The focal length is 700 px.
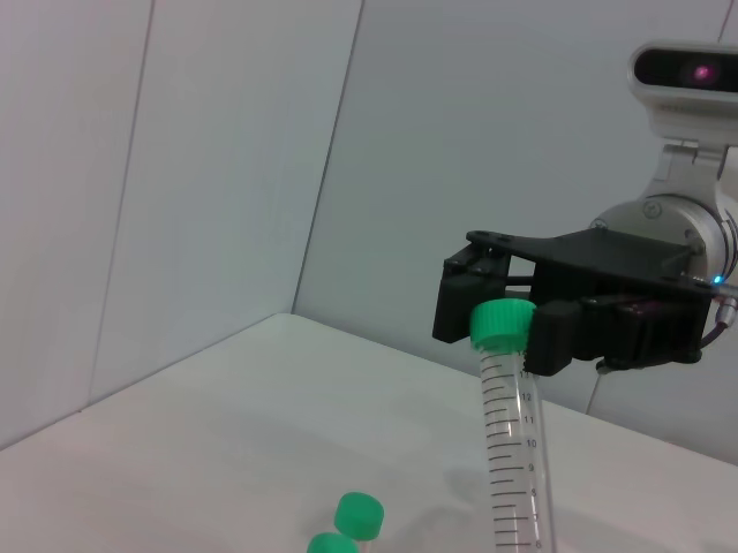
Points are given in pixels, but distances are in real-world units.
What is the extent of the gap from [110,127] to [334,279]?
1.489 feet

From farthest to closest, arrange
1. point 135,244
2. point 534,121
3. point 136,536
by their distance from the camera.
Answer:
1. point 534,121
2. point 135,244
3. point 136,536

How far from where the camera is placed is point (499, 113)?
0.797m

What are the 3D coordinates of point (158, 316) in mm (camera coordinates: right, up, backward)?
(-175, -32, -610)

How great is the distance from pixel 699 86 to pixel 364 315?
64.7cm

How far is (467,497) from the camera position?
565 mm

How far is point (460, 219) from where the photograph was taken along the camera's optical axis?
833 millimetres

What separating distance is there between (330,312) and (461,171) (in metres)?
0.246

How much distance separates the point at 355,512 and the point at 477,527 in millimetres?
259

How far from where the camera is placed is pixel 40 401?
498mm

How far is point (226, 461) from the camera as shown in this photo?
1.717 feet

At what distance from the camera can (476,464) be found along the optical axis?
625 millimetres

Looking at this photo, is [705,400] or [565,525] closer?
[565,525]

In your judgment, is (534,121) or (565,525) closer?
(565,525)

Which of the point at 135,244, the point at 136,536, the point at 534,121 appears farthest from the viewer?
the point at 534,121

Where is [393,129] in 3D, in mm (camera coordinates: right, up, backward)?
(38, 178, -836)

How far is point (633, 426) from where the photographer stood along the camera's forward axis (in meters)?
0.841

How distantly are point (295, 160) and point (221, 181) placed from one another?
154mm

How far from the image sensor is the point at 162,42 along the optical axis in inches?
19.50

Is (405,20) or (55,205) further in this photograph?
(405,20)

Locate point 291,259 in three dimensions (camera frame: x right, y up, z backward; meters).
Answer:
(-0.086, 0.024, -0.856)

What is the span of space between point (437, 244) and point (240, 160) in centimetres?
28.7

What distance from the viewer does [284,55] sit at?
674mm
